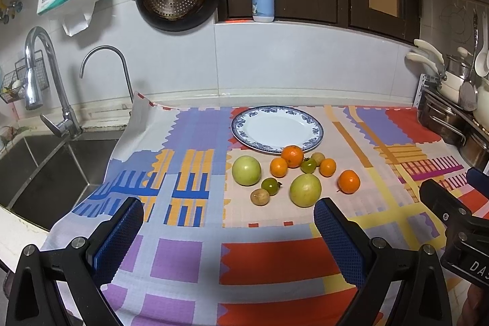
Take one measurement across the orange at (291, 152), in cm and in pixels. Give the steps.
Physical span ≈ 4.1 cm
Opposite edges: (286, 146), (300, 164)
Span in the image = √((300 − 286)² + (164 − 146)²) = 23 px
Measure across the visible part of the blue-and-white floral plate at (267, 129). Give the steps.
Physical span ≈ 22.0 cm
Opposite edges: (231, 130), (323, 130)
Span in the image = 323 − 231 = 92 px
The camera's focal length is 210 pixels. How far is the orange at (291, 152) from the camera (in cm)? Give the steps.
Distance = focal length × physical span / span in the image = 210 × 4.1 / 23 = 37.4 cm
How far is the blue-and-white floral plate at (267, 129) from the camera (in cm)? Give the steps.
Distance = focal length × physical span / span in the image = 210 × 22.0 / 92 = 50.2 cm
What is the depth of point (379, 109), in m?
0.549
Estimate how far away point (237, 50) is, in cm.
51.5
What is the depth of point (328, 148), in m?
0.419
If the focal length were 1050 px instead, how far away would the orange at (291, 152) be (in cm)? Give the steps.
Distance = focal length × physical span / span in the image = 1050 × 4.1 / 23 = 187.2 cm
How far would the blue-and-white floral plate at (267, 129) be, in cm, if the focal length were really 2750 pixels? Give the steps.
Distance = focal length × physical span / span in the image = 2750 × 22.0 / 92 = 657.6 cm
